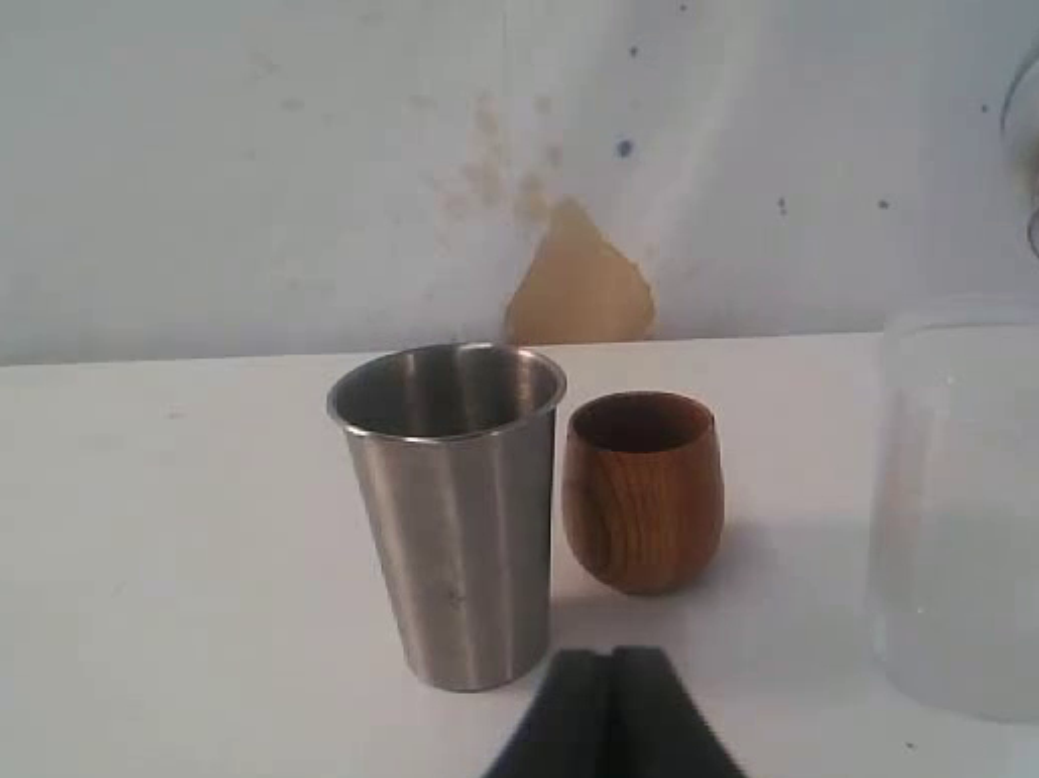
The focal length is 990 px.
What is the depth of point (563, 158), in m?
0.689
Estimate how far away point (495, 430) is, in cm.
33.4
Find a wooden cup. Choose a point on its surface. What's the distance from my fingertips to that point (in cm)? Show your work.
Where the fingertips would meet: pixel (605, 703), depth ≈ 12.0 cm
Wooden cup: pixel (642, 468), depth ≈ 42.3 cm
Ahead = object depth - fingertip depth = 42.3 - 12.0 = 30.3 cm
Right of the fingertips ≈ 2.0 cm
Down from the fingertips ≈ -1.9 cm
Straight-line distance = sqrt(ahead^2 + right^2 + down^2) = sqrt(30.3^2 + 2.0^2 + (-1.9)^2) = 30.4 cm
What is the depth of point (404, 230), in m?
0.713
